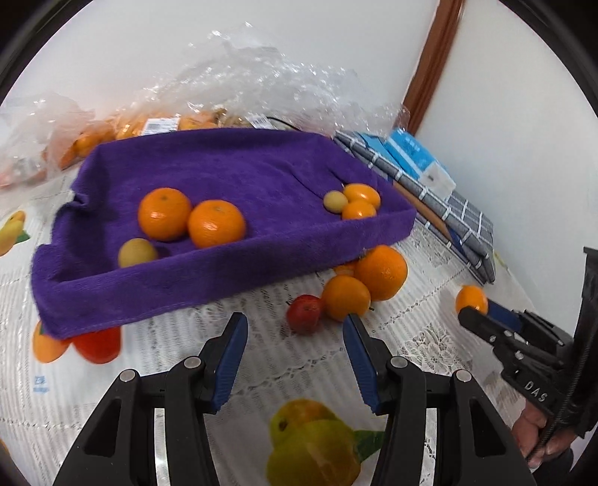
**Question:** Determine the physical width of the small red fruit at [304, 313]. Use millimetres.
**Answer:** 19 mm.

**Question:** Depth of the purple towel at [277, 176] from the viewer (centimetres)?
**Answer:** 25.6 cm.

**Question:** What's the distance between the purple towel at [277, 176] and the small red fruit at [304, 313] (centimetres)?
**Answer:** 18.1 cm.

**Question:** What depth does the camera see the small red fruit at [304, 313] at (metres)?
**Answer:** 0.132 m.

